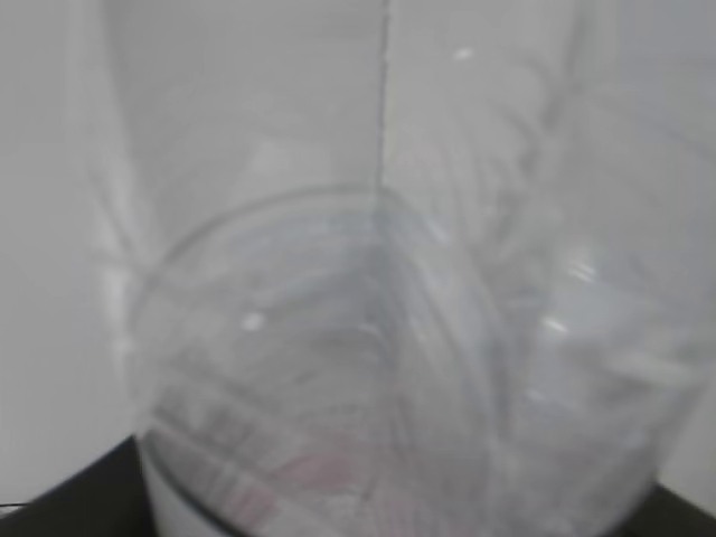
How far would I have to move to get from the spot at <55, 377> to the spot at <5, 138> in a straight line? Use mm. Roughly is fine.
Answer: 105
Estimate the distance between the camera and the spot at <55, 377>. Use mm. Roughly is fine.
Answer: 238
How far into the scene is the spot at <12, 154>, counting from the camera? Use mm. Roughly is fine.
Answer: 238
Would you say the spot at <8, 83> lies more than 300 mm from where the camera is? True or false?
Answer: False.
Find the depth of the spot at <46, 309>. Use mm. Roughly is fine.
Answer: 239
